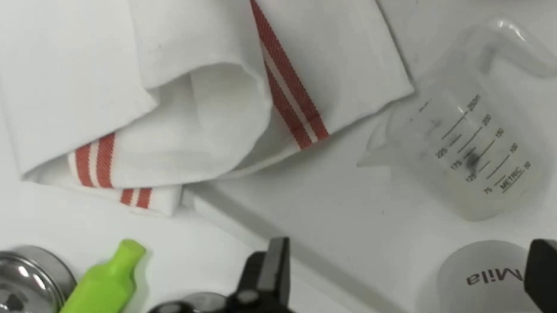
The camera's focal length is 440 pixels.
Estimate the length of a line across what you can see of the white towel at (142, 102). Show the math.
True size ≈ 26.8 cm
Endpoints: (5, 102), (388, 102)
Size in the image = 388 - 5 = 383 px
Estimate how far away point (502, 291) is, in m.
0.27
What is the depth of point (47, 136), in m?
0.30
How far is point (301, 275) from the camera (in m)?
0.35
